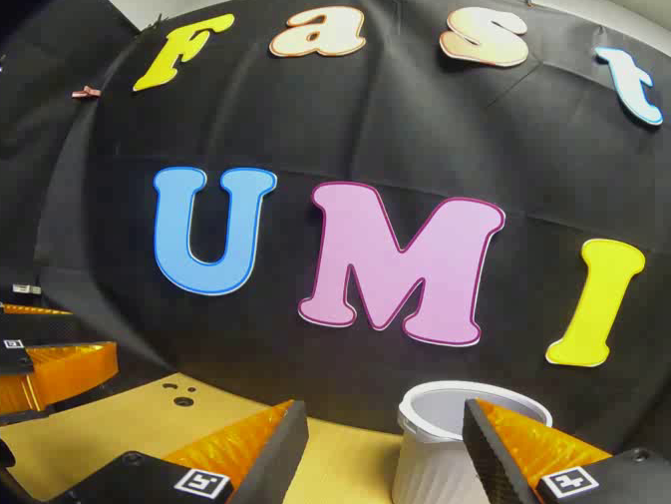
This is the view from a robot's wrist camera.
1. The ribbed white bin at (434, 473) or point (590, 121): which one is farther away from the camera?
Point (590, 121) sits farther back.
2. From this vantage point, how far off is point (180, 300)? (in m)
0.719 m from the camera.
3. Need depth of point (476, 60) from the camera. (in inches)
Somewhere near 19.9 in.
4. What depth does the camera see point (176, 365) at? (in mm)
Point (176, 365) sits about 762 mm away.
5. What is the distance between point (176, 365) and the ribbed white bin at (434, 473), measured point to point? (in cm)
73.3 cm or so.
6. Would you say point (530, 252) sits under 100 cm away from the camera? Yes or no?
Yes
